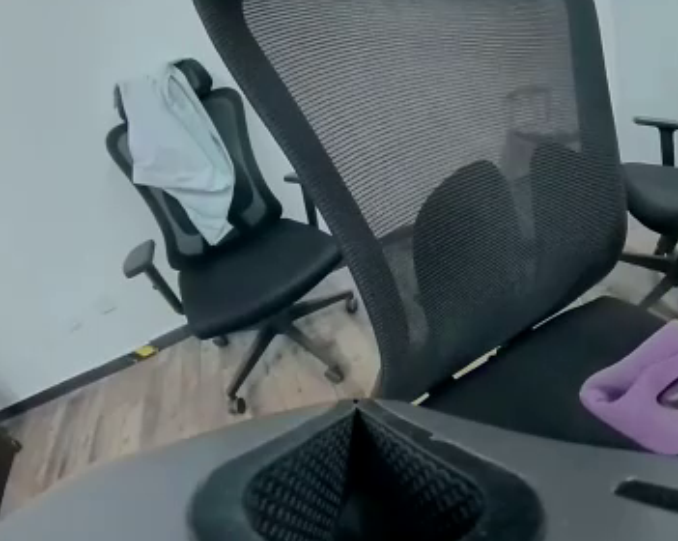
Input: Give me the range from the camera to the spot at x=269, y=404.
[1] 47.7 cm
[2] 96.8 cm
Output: 2
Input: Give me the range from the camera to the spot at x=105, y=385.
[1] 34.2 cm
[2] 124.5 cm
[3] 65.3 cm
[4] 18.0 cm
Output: 2
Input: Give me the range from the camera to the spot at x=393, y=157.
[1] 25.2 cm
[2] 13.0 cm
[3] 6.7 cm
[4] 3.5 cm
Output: 1
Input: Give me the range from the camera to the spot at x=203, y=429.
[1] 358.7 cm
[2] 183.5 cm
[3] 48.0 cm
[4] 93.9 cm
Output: 4
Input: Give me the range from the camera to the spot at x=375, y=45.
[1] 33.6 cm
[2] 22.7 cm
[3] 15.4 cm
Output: 2
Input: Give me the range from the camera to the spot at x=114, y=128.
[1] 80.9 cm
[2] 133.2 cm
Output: 1
